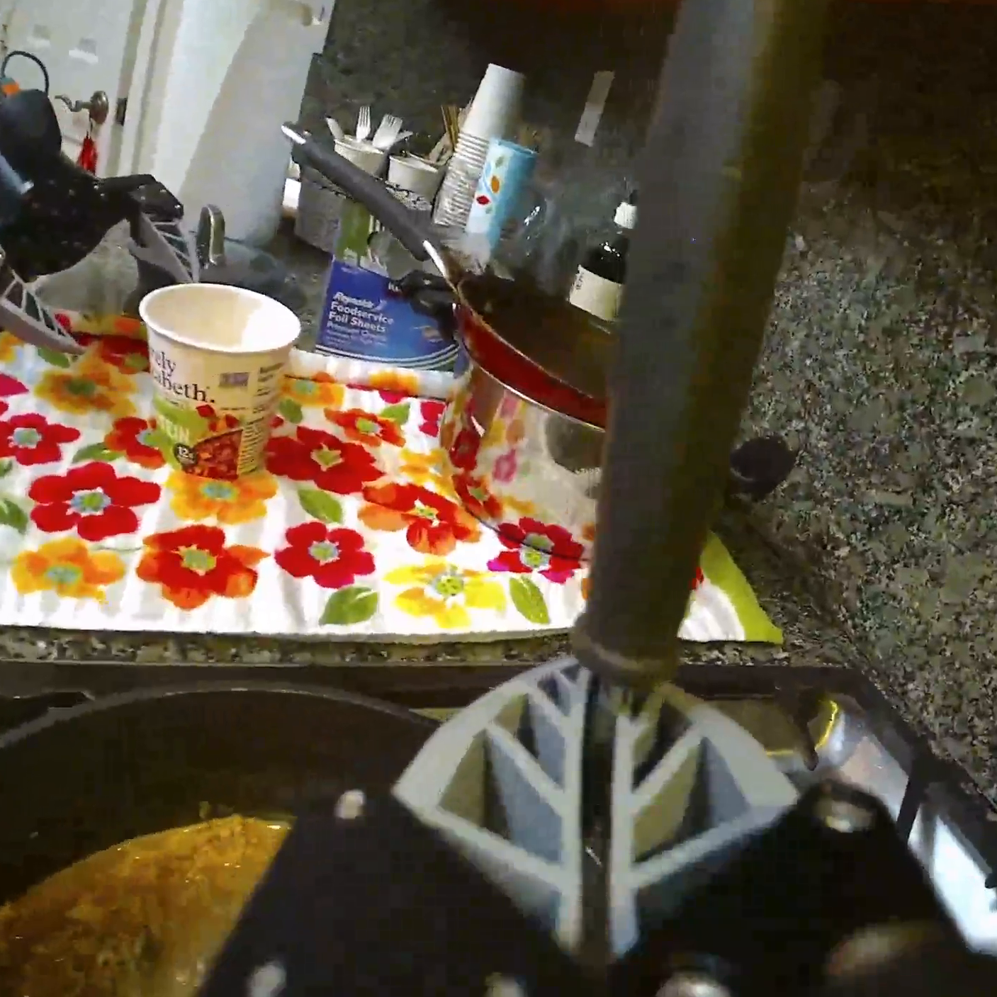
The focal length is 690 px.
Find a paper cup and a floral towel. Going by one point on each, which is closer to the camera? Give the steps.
Paper cup: pixel (230, 368), depth ~ 36.7 cm
Floral towel: pixel (28, 499), depth ~ 32.8 cm
Depths: 32.8 < 36.7
Closer: floral towel
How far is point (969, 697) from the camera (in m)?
0.420
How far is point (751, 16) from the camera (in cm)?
6.3
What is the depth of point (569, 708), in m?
0.097
